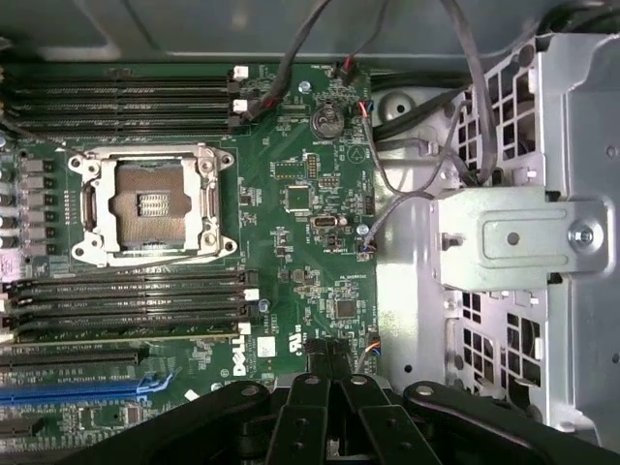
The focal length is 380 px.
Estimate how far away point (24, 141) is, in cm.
23.7
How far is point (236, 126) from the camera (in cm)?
23.2
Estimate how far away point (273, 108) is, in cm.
25.2
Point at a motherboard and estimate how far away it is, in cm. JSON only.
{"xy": [181, 237], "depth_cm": 24.4}
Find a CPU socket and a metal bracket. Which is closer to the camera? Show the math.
CPU socket: at (149, 196), depth ≈ 24.3 cm
Metal bracket: at (502, 237), depth ≈ 17.9 cm
Comparison: 17.9 < 24.3
Closer: metal bracket
